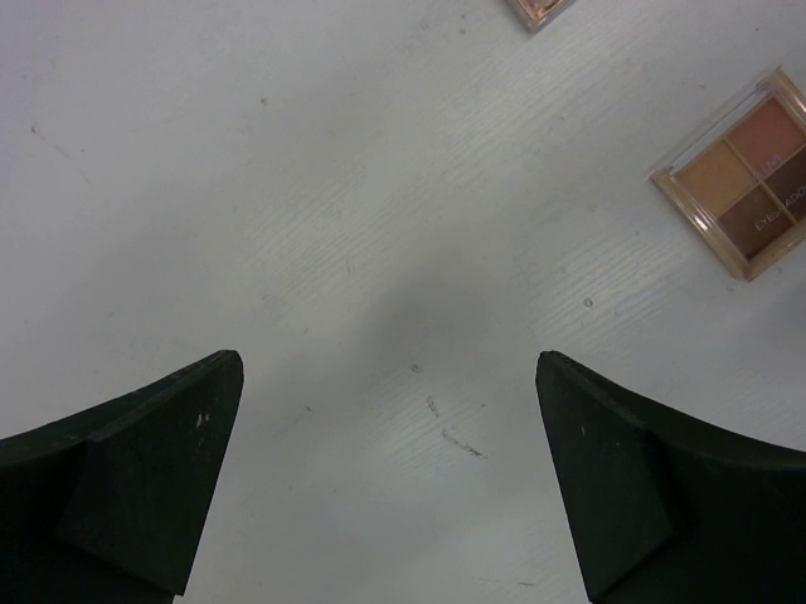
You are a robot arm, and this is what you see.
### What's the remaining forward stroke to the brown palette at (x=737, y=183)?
11 cm.

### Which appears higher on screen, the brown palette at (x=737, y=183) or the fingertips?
The brown palette at (x=737, y=183).

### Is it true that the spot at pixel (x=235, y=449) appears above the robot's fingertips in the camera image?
No.

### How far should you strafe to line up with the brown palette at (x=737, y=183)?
16 cm to the right.

